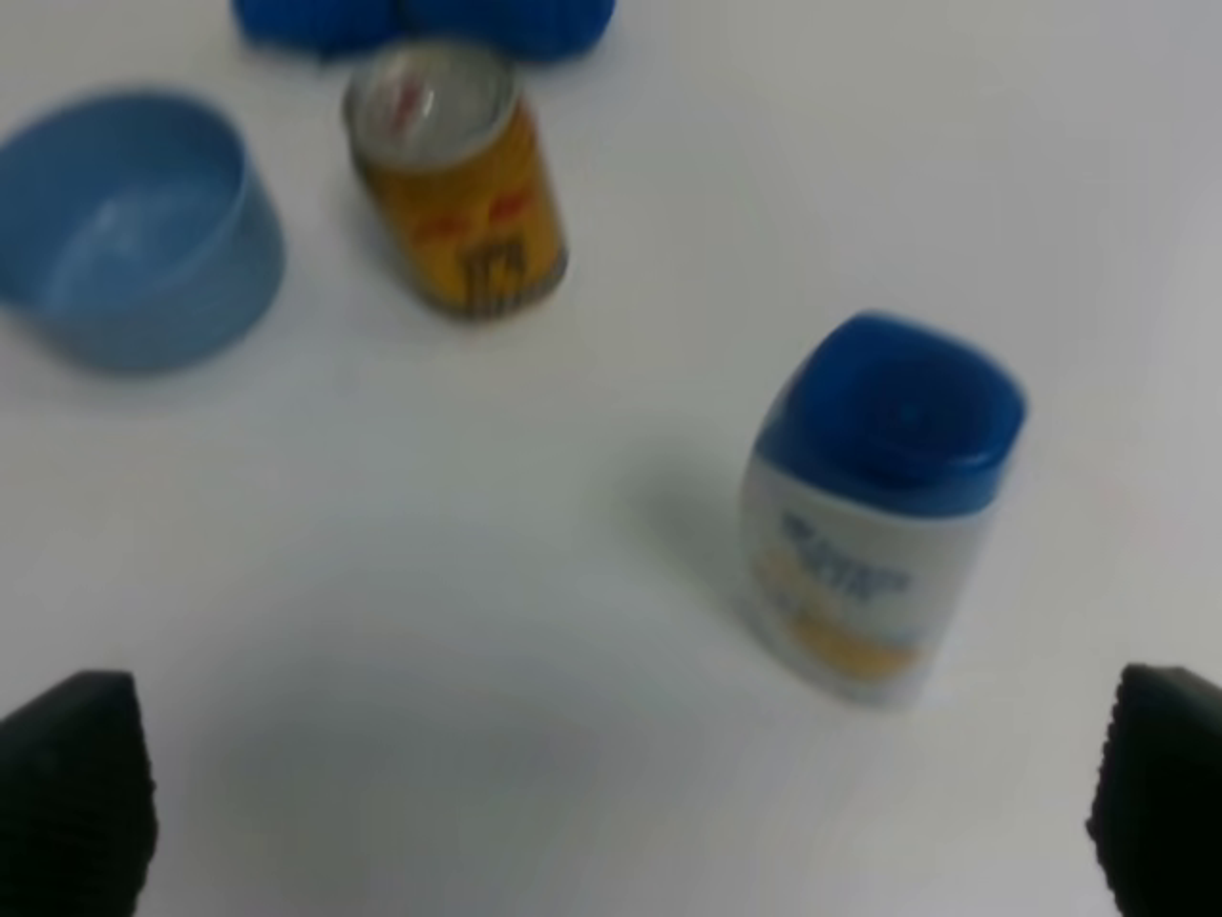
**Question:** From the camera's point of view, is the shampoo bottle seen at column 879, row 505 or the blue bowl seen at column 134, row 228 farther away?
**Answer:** That's the blue bowl.

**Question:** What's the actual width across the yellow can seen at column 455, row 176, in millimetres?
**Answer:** Close to 60 mm.

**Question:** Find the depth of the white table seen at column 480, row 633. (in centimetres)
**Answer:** Estimated at 38.8 cm.

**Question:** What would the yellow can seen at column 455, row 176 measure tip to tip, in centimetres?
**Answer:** around 10.0 cm

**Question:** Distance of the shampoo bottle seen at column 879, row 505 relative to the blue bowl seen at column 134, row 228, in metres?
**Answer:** I get 0.374 m.

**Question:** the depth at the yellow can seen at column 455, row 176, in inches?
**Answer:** It's about 15.2 in away.

